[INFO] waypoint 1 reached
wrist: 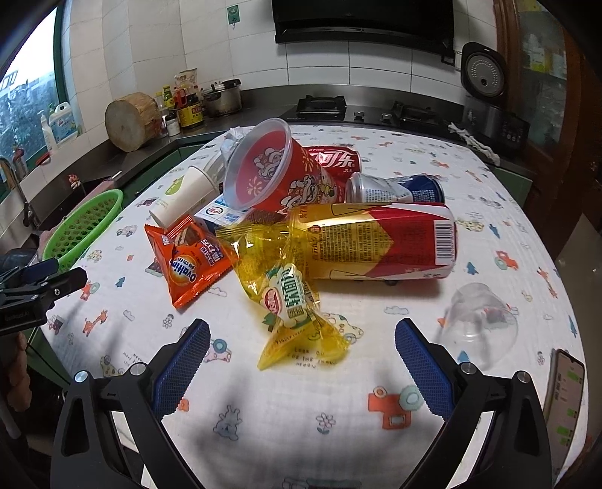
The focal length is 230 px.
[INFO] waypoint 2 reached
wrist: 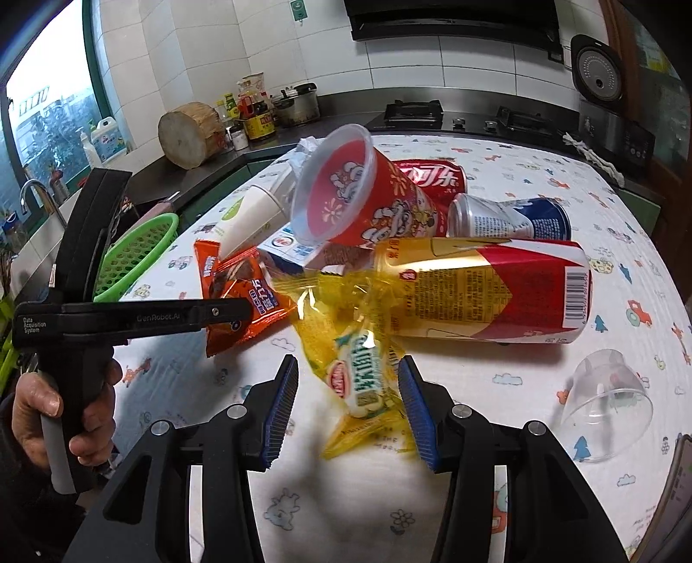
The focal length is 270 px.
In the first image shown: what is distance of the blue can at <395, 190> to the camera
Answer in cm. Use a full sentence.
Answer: From where the picture was taken, the blue can at <395, 190> is about 22.3 cm away.
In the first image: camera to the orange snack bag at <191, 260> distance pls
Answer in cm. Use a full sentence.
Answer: The orange snack bag at <191, 260> is at a depth of 20.7 cm.
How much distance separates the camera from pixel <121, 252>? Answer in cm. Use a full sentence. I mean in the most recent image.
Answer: The distance between the lens and pixel <121, 252> is 46.8 cm.
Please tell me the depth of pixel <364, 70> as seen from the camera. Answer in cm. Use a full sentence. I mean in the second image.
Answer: Pixel <364, 70> sits 88.9 cm from the camera.
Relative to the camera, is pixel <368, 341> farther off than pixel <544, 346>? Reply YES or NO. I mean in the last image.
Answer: NO.
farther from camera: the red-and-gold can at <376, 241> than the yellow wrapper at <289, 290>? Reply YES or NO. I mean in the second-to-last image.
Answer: YES.
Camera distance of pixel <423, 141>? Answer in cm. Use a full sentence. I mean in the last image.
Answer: The distance between the lens and pixel <423, 141> is 51.4 cm.
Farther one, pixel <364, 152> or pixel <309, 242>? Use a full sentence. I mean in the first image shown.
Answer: Between pixel <364, 152> and pixel <309, 242>, the greater distance from the camera belongs to pixel <364, 152>.
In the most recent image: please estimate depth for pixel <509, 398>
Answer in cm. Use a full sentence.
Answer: From the look of it, pixel <509, 398> is 13.7 cm from the camera.
